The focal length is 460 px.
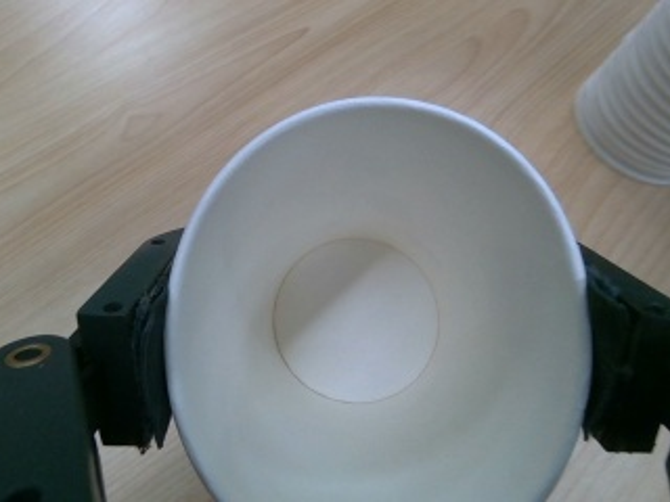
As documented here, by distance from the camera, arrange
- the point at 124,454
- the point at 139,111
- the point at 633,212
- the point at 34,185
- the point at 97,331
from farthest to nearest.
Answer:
the point at 633,212 → the point at 139,111 → the point at 34,185 → the point at 124,454 → the point at 97,331

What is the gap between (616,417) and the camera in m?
0.067

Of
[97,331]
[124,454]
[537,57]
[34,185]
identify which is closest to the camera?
[97,331]

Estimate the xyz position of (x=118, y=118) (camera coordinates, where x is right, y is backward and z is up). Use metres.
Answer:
(-0.099, -0.202, 0.061)

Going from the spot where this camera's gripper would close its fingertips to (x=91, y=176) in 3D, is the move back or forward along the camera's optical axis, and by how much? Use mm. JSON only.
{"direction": "forward", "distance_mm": 75}

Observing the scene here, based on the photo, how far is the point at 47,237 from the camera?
0.576ft

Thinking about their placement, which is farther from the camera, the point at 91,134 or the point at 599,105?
the point at 599,105

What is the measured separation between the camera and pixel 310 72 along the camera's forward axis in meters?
0.228

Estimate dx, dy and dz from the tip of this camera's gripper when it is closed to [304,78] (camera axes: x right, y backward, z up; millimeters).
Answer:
(-19, -112, 94)

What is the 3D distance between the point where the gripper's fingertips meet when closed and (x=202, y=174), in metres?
0.112

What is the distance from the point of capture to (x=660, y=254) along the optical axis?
0.218 meters

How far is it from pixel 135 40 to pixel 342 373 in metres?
0.199

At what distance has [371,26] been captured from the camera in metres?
0.247

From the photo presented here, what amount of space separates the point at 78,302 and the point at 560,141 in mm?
234

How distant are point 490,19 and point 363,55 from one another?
0.083 m

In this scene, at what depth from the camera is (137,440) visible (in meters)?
0.065

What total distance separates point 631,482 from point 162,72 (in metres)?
0.264

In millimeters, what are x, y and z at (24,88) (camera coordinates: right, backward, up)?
(-143, -200, 75)

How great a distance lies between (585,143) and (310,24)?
6.09 inches

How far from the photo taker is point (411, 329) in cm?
11.1

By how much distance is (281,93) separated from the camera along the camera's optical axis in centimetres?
22.0

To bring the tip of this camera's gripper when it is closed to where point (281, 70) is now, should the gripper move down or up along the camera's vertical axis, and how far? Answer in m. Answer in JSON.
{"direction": "up", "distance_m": 0.098}

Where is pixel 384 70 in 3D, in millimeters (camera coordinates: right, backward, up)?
(25, -236, 93)

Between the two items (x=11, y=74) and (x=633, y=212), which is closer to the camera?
(x=11, y=74)

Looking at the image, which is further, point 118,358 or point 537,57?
point 537,57

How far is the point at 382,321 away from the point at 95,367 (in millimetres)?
68

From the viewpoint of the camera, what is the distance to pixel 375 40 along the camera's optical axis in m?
0.243
